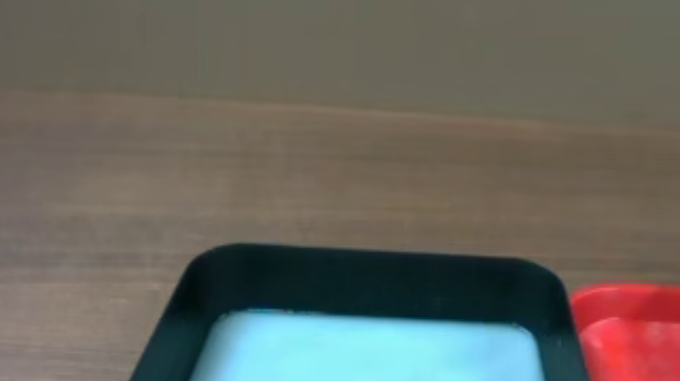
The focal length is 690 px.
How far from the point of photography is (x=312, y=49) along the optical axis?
1.973 ft

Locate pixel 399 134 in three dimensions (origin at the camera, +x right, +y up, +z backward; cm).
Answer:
(5.1, 4.7, -57.2)

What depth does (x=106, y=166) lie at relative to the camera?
1.709ft

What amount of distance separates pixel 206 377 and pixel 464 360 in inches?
4.83

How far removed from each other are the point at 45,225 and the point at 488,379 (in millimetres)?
290

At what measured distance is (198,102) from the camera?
62.4 centimetres

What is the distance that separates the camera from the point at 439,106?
0.615 meters

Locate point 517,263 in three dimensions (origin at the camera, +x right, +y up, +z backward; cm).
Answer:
(9.1, -3.7, -34.4)

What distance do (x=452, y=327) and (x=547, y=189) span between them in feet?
0.591

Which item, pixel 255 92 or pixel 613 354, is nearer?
pixel 613 354

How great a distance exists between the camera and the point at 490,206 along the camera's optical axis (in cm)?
47.2

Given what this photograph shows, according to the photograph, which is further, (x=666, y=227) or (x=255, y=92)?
(x=255, y=92)

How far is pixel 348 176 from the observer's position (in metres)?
0.509

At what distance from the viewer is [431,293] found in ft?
1.169

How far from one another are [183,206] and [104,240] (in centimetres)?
5.5

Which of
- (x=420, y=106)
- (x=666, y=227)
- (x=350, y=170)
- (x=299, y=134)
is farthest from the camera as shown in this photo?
(x=420, y=106)

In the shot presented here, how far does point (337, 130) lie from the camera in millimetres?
579

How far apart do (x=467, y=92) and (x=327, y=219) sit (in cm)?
21.7

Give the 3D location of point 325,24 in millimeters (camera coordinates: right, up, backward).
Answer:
(-10, 140, -589)

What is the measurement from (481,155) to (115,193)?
10.49 inches

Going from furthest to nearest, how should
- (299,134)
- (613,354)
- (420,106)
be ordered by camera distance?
(420,106), (299,134), (613,354)

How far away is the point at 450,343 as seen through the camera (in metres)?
0.347

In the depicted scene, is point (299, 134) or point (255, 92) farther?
point (255, 92)
